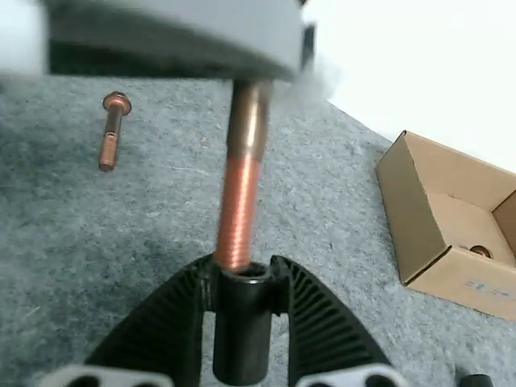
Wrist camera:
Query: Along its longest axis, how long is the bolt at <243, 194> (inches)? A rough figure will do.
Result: 2 in end to end.
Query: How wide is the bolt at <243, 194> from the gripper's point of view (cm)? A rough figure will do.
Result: It measures about 1 cm.
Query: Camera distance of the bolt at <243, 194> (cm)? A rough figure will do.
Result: 11 cm, roughly.
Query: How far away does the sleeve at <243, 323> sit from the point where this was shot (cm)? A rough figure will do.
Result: 11 cm, roughly.
